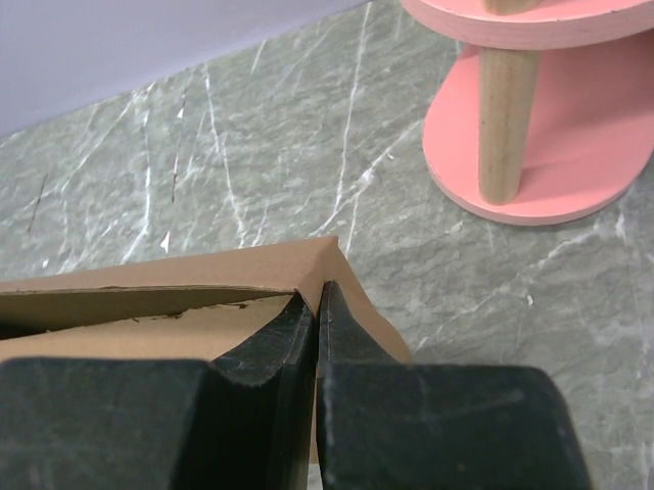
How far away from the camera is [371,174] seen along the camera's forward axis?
1.315 ft

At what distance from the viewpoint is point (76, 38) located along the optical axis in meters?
0.540

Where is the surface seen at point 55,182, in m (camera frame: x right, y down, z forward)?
(-0.391, -0.086, 0.558)

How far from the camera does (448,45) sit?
44.3 cm

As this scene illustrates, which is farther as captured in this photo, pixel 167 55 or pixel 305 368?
pixel 167 55

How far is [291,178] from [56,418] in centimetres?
40.7

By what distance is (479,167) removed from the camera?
0.290m

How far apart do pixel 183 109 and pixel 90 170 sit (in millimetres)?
154

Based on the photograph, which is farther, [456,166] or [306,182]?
[306,182]

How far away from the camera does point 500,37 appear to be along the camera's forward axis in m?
0.181

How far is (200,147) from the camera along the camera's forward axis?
49.5 centimetres

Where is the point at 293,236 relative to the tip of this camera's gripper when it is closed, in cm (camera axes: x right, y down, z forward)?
(-3.5, -2.5, 24.7)

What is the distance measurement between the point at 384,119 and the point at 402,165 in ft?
0.213

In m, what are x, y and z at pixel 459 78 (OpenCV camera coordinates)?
(0.119, -0.158, 0.382)

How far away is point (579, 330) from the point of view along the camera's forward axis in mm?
287

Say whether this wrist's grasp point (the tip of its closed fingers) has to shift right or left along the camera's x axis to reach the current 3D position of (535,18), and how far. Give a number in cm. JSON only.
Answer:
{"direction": "right", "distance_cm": 9.1}

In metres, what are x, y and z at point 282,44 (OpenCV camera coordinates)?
(-0.070, -0.266, 0.534)

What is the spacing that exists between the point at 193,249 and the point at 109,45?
350 mm

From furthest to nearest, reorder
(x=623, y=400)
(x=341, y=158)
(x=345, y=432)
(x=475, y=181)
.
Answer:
(x=341, y=158), (x=475, y=181), (x=623, y=400), (x=345, y=432)

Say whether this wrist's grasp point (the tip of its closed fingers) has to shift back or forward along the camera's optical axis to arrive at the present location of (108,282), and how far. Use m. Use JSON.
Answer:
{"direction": "forward", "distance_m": 0.029}

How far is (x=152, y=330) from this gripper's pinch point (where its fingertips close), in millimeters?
84

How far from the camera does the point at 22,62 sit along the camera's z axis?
0.564 meters

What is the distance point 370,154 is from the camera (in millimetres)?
411

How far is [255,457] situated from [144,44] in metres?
0.644

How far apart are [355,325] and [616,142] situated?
12.37 inches

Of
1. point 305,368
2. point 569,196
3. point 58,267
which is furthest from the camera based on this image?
point 58,267

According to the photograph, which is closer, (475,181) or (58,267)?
(475,181)
